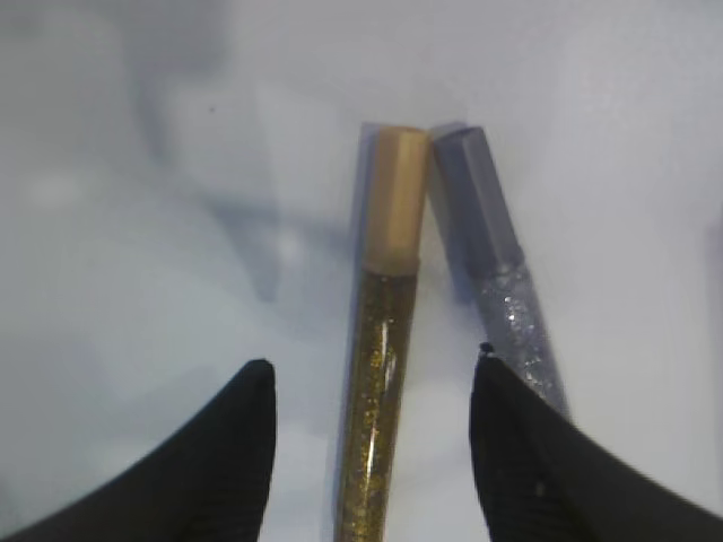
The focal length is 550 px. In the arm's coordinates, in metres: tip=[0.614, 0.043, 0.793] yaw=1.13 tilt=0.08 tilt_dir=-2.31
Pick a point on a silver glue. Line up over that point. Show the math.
Silver glue: at (487, 243)
Spot straight below the gripper: (376, 363)
Offset right in the image: about 0.024 m
Offset up in the image: about 0.030 m
Image right, in the arm's axes = (cos(yaw), sin(yaw)) = (cos(1.13), sin(1.13)) = (0.427, 0.904)
Image up, in the arm's axes = (-sin(yaw), cos(yaw)) = (-0.904, 0.427)
Move = offset right * image right + offset up * image up = 0.024 * (0.427, 0.904) + 0.030 * (-0.904, 0.427) = (-0.017, 0.035) m
Target = tip + move = (0.614, 0.043) + (-0.017, 0.035) = (0.597, 0.078) m
Distance to move = sqrt((-0.017)^2 + 0.035^2) = 0.039 m
Lined up to begin with (within 0.02 m)? 0.039 >= 0.02, so no
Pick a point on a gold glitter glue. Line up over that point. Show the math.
Gold glitter glue: at (384, 338)
Spot straight below the gripper: (376, 363)
Offset right in the image: about 0.001 m
Offset up in the image: about 0.006 m
Image right, in the arm's axes = (cos(yaw), sin(yaw)) = (cos(1.13), sin(1.13)) = (0.427, 0.904)
Image up, in the arm's axes = (-sin(yaw), cos(yaw)) = (-0.904, 0.427)
Move = offset right * image right + offset up * image up = 0.001 * (0.427, 0.904) + 0.006 * (-0.904, 0.427) = (-0.005, 0.003) m
Target = tip + move = (0.614, 0.043) + (-0.005, 0.003) = (0.609, 0.046) m
Distance to move = sqrt((-0.005)^2 + 0.003^2) = 0.006 m
Lined up to begin with (within 0.02 m)? 0.006 < 0.02, so yes
